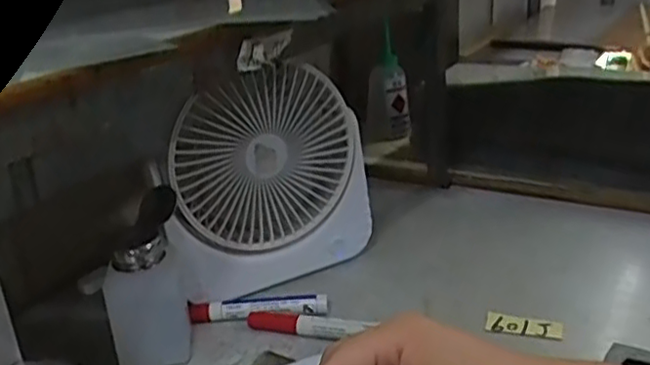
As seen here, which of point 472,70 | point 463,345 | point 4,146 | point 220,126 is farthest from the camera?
point 472,70

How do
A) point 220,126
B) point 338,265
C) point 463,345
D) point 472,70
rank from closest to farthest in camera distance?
1. point 463,345
2. point 220,126
3. point 338,265
4. point 472,70

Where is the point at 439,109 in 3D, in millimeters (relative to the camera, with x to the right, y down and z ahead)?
(135, -86, 798)

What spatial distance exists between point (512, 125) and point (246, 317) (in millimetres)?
387

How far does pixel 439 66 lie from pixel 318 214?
8.28 inches

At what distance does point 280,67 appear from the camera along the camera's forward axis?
56.1 centimetres

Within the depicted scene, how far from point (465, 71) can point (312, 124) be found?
0.470 m

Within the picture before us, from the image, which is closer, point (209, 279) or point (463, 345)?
point (463, 345)

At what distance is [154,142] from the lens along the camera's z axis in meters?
0.540

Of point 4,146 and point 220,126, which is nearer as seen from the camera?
point 4,146

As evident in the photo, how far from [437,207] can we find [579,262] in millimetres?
160

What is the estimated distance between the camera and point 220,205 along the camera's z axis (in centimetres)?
59.7

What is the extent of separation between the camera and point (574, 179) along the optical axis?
787 millimetres

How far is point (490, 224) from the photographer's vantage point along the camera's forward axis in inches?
28.20

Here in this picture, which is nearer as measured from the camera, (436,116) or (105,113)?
(105,113)

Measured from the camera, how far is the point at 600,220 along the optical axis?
676mm

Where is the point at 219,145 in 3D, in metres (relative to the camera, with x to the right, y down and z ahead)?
(-0.088, -0.030, 0.562)

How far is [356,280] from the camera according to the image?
612 mm

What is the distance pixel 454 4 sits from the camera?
1.366 m

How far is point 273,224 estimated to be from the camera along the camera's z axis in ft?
1.957

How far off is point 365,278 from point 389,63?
0.412 meters

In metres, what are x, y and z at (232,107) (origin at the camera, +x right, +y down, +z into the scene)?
(-0.074, -0.060, 0.546)

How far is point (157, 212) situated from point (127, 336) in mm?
96
